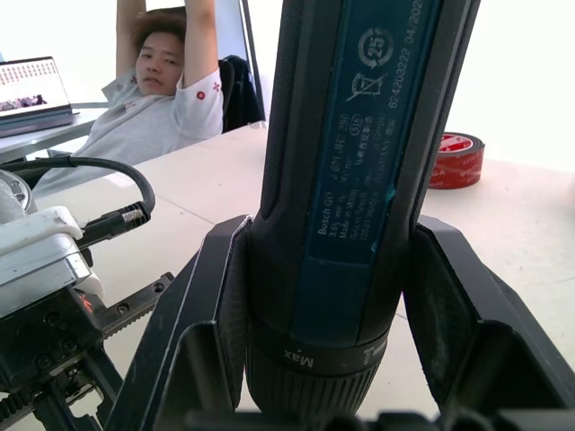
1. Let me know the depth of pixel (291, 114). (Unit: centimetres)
I'd say 6.4 centimetres.
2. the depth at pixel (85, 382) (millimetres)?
Roughly 161 millimetres from the viewpoint.
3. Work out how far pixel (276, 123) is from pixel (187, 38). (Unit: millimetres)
The distance is about 942 millimetres.
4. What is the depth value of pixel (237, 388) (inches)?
Roughly 2.9 inches.
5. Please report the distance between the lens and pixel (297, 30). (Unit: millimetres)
Pixel (297, 30) sits about 60 millimetres away.
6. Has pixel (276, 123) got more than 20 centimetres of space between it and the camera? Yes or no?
No.
